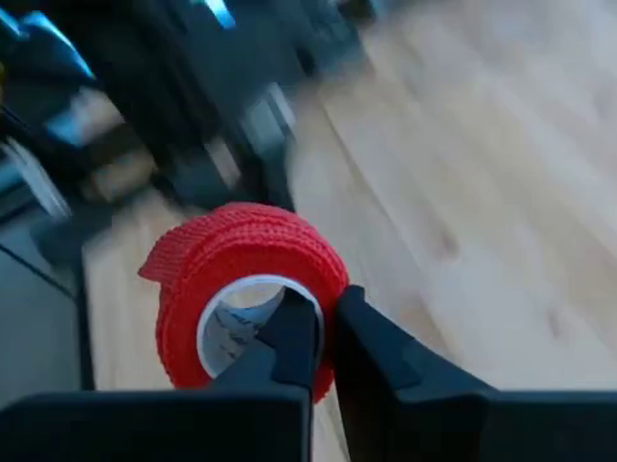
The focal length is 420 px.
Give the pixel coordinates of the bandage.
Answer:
(239, 302)

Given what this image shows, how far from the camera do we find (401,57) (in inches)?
20.58

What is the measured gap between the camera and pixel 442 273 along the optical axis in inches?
15.20

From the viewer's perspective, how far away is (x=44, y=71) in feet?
1.505

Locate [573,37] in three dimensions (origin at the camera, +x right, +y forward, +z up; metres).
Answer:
(0.284, 0.462, 0.208)

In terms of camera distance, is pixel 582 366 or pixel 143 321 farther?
pixel 143 321

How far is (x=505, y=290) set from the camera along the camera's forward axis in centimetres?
36.4

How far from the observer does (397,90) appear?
50.0 centimetres

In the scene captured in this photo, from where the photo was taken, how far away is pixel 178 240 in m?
0.102

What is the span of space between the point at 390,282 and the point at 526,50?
12.10 inches

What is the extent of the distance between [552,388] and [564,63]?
1.090ft

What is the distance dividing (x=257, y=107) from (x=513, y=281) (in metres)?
0.280

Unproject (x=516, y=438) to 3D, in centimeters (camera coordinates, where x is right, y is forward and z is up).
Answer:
(1.8, 3.7, -1.8)

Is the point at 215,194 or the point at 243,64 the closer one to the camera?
the point at 243,64

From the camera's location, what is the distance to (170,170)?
18.2 centimetres

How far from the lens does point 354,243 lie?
426mm

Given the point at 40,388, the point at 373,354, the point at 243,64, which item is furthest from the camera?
the point at 40,388

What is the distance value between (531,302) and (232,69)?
1.034ft
